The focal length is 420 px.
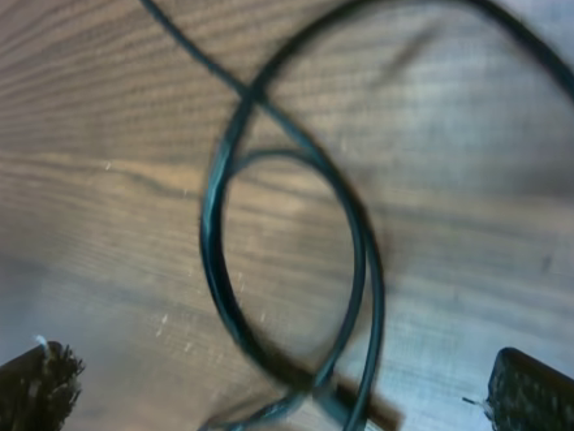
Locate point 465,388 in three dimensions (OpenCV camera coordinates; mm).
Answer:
(68, 66, 159)

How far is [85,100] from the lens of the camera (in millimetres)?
227

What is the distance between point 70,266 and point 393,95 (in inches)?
8.58

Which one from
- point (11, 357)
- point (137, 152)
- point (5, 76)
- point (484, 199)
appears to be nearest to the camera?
point (484, 199)

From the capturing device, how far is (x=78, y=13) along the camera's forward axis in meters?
0.217

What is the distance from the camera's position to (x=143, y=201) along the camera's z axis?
0.220 m

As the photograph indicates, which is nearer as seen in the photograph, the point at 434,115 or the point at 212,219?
the point at 434,115

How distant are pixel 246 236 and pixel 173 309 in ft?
0.217

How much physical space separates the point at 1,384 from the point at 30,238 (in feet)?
0.779

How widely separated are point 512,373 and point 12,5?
11.77 inches

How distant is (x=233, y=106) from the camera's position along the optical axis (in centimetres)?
18.3

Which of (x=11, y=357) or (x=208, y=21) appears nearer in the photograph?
(x=208, y=21)

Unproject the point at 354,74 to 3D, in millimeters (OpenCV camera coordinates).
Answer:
(25, -52, 156)

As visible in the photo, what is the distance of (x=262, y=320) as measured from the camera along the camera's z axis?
199mm

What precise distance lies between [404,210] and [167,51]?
0.424ft

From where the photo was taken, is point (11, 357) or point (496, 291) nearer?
point (496, 291)

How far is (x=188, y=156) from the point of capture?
0.201 m

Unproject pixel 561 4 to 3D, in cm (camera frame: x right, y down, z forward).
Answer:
(8.1, -6.2, 12.3)

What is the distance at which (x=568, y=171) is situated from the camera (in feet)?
0.429

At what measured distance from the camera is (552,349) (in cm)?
14.3

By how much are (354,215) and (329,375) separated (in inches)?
2.92

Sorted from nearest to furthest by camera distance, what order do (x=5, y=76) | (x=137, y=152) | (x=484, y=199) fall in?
1. (x=484, y=199)
2. (x=137, y=152)
3. (x=5, y=76)

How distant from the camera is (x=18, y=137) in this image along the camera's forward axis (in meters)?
0.262
